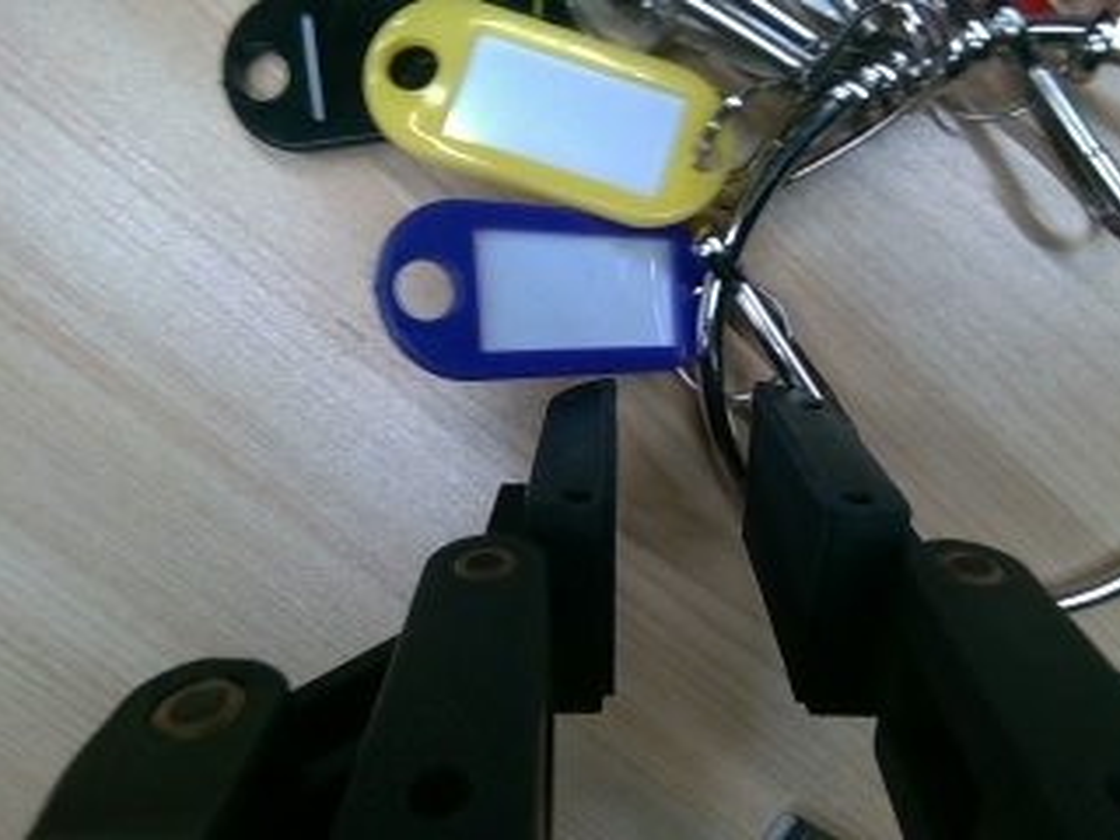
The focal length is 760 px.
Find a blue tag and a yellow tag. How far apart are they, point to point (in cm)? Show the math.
Blue tag: pixel (526, 288), depth ≈ 10.8 cm
Yellow tag: pixel (516, 99), depth ≈ 10.1 cm
Gap in the image plane ≈ 2.4 cm
Depth gap = 10.8 - 10.1 = 0.7 cm
Total distance = sqrt(gap in the image plane^2 + depth gap^2) = sqrt(2.4^2 + 0.7^2) = 2.5 cm
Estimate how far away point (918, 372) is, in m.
0.115
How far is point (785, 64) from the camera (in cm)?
10.4
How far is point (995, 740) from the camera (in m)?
0.053
